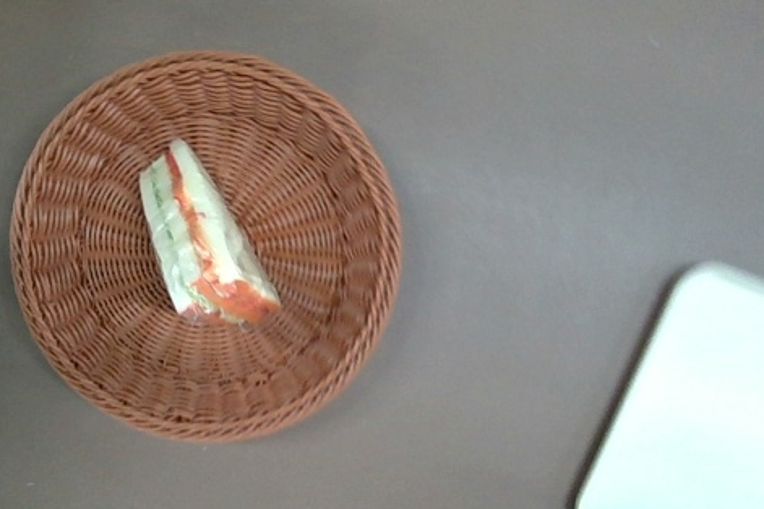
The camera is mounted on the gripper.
**Question:** What's the spatial distance between the tray seen at (x=708, y=446) and the sandwich seen at (x=201, y=235)? Report lengths in cm. Tell me briefly.
**Answer:** It comes to 48.3 centimetres.

**Question:** Planning a pinch grasp: is the basket narrower than the 17 centimetres finger gap?
**Answer:** no

**Question:** Which is the more distant of the sandwich and the tray? Tell me briefly.
**Answer:** The more distant is the tray.

**Question:** From this vantage point, how far off is the basket? Report lengths in cm. Tell me briefly.
**Answer:** Its depth is about 50.3 centimetres.

